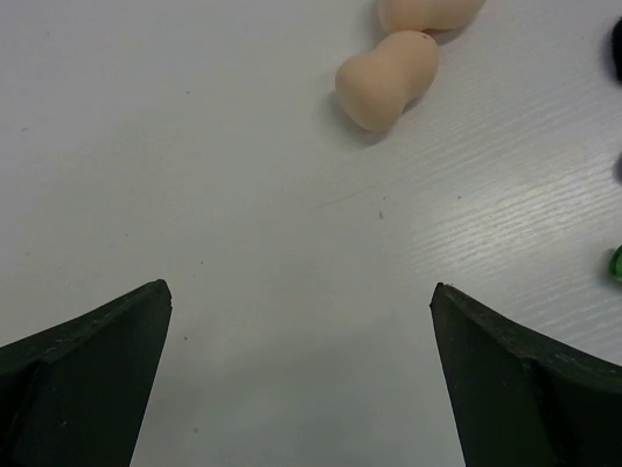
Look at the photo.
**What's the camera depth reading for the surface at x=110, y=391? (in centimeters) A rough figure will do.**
Somewhere near 11 centimeters.

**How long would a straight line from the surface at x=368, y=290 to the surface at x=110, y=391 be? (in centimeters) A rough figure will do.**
Just about 15 centimeters.

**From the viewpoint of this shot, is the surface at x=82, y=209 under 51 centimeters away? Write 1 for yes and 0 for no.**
1

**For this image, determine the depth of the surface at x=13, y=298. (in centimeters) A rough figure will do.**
About 27 centimeters.

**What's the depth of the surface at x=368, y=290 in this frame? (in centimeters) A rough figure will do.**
Its depth is about 24 centimeters.

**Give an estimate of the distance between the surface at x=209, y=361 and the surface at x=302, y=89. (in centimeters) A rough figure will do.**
Roughly 16 centimeters.

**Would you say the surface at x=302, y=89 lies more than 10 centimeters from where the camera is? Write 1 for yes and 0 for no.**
1

